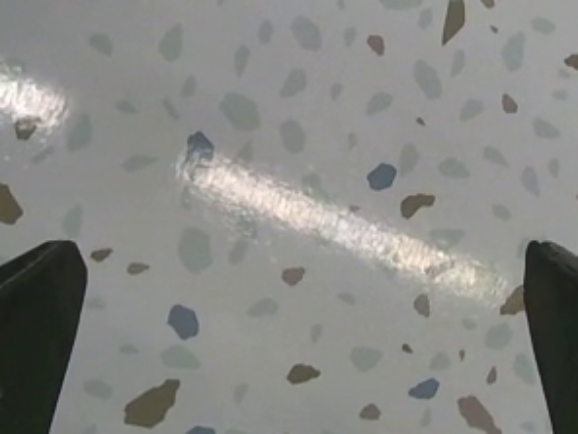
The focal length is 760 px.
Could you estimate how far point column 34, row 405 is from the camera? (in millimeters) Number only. 130
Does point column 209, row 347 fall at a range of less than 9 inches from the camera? No.
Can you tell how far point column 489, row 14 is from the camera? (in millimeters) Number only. 385
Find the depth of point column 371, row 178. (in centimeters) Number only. 36.7
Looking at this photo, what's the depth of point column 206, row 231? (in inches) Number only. 13.7
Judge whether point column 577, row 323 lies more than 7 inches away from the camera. No.
